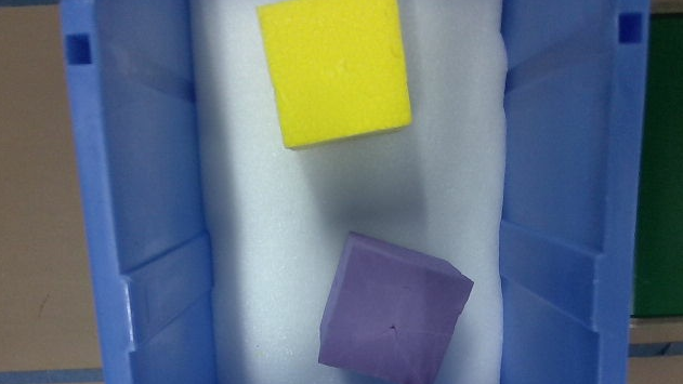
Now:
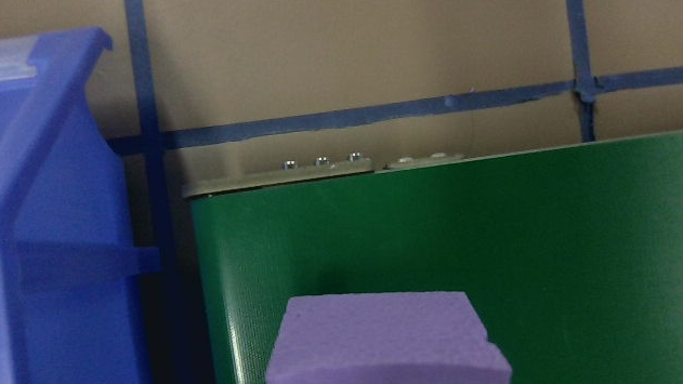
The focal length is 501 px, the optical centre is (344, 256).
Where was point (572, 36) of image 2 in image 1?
out of view
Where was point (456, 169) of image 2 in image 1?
out of view
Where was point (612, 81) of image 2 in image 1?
out of view
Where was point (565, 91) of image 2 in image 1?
out of view
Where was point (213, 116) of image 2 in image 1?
out of view
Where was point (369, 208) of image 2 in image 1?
out of view
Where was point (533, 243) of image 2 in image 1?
out of view
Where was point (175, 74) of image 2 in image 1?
out of view
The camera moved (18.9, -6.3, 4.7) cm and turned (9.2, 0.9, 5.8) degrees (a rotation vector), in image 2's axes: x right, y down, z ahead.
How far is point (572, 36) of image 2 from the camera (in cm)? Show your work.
Match in image 1: out of view, so can't triangulate
Depth ≈ 27.4 cm
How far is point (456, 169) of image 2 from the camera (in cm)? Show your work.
Match in image 1: out of view, so can't triangulate
Depth ≈ 20.7 cm
